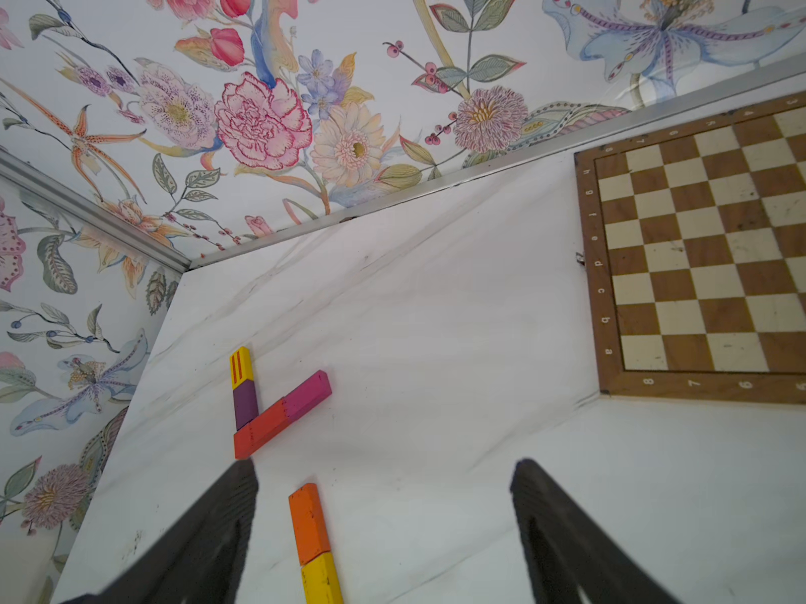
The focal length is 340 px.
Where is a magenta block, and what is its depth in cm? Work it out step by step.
Pixel: (313, 391)
Edge pixels: (285, 412), (328, 379)
Size in pixels = sqrt((328 - 285)^2 + (412 - 379)^2) = 54 px
Real size ≈ 6.6 cm
Distance from the camera = focal length * real size / size in pixels = 340 * 6.6 / 54 = 41.6 cm
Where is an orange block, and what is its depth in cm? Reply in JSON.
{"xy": [313, 546], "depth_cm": 32.2}
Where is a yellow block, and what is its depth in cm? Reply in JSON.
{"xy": [320, 580], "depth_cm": 30.6}
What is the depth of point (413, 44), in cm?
37.5
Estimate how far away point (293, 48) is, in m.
0.39
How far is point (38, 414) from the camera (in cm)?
57.2
